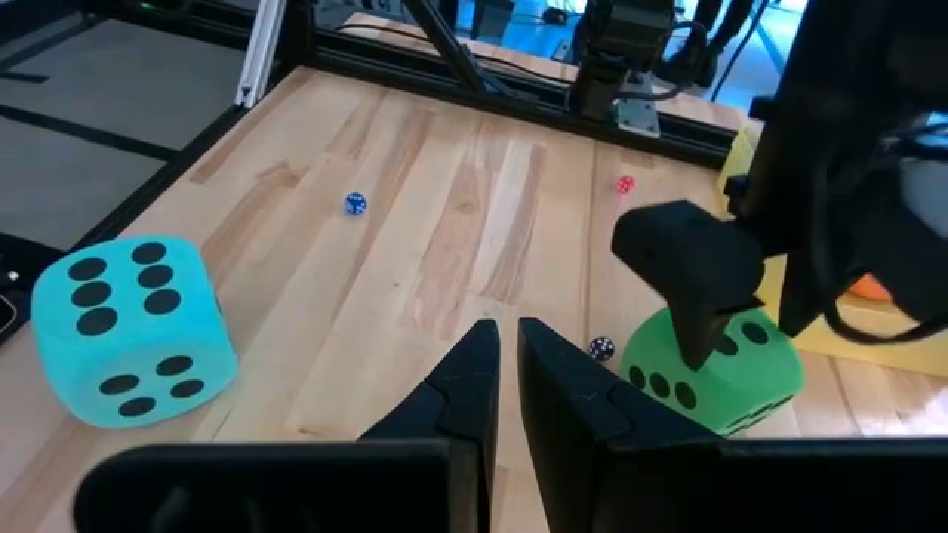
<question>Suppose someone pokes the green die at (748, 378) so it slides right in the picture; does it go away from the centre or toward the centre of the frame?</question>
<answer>away from the centre</answer>
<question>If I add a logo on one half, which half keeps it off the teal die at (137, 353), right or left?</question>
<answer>right</answer>
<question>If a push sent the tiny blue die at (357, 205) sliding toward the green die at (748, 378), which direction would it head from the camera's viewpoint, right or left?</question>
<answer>right</answer>
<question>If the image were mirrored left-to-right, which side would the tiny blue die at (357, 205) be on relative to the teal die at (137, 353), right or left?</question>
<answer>left</answer>
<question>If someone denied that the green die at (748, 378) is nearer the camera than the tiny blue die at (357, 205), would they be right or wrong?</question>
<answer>wrong</answer>
